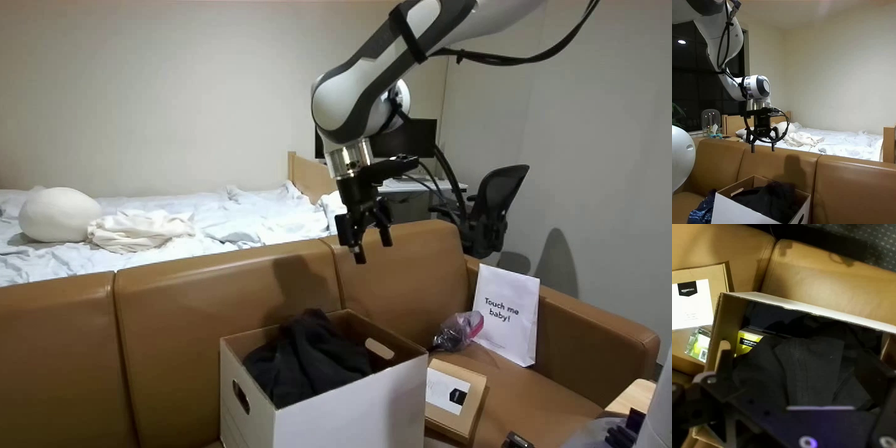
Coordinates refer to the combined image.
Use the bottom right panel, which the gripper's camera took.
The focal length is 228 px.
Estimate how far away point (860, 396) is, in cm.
43.3
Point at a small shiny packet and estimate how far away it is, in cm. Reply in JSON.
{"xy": [698, 345], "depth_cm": 67.0}
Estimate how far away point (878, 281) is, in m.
0.610
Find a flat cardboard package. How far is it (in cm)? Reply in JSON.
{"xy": [686, 302], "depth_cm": 70.0}
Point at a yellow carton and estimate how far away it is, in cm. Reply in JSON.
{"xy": [747, 342], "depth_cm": 61.6}
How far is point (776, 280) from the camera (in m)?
0.663
